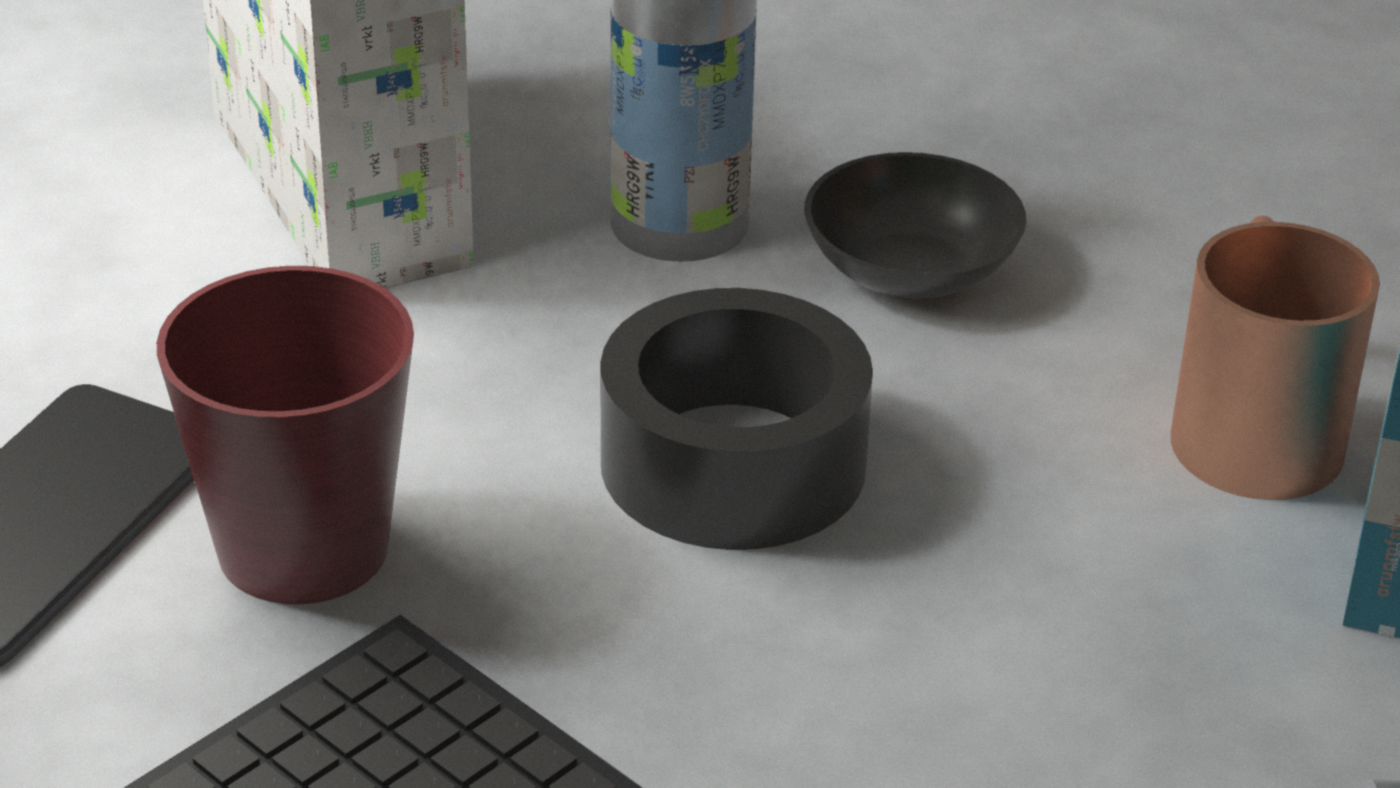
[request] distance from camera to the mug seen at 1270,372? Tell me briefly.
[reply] Estimated at 1.075 m.
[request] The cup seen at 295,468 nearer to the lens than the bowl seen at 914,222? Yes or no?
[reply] Yes.
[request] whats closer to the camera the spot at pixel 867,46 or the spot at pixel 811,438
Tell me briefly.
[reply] Looks like the spot at pixel 811,438.
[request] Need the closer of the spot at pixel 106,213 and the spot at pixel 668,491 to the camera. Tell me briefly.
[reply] The spot at pixel 668,491.
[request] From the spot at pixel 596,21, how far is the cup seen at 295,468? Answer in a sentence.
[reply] It's about 0.457 m.
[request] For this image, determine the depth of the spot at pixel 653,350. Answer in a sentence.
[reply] I'd say 1.114 m.
